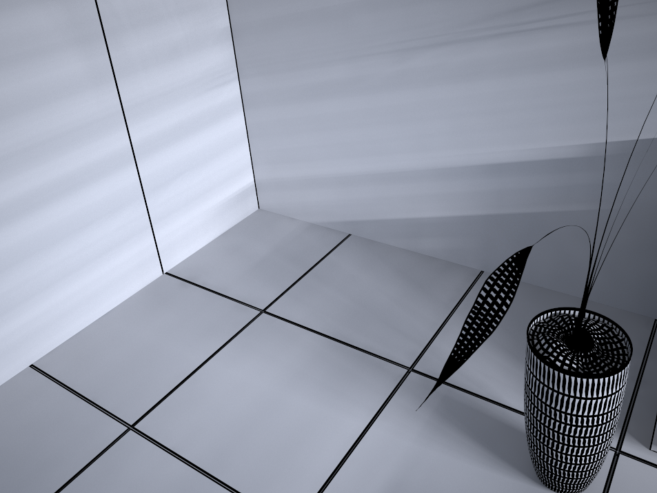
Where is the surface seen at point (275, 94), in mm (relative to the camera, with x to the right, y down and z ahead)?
(-224, -637, 2509)

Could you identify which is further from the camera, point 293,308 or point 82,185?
point 293,308

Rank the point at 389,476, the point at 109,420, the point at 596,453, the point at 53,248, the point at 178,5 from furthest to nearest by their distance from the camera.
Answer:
the point at 178,5, the point at 53,248, the point at 109,420, the point at 389,476, the point at 596,453

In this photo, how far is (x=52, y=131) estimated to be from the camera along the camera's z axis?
1.95 meters

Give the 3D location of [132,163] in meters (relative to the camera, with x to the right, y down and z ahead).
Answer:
(-0.73, -0.31, 2.25)

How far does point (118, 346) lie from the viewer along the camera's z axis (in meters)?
2.17

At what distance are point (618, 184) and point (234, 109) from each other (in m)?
1.56

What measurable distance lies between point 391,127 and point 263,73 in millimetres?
629

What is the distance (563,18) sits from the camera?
172cm

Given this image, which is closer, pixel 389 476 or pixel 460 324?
pixel 389 476

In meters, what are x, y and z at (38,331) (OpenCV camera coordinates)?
(-0.98, 0.28, 2.12)

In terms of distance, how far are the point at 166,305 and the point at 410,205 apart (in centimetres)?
101

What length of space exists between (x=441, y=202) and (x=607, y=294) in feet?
2.13

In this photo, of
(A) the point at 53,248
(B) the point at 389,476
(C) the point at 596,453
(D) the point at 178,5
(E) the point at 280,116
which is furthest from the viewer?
(E) the point at 280,116

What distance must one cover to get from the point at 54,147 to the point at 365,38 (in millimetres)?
1126

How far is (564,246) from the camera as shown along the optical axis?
2.10 metres

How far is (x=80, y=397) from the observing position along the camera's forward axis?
1980 millimetres

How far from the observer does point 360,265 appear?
2.45 metres

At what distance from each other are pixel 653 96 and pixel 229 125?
5.40 ft

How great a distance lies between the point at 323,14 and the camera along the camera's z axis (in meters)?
2.18

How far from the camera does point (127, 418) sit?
6.20 feet

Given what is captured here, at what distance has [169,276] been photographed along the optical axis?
251 cm

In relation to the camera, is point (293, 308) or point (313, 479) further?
point (293, 308)
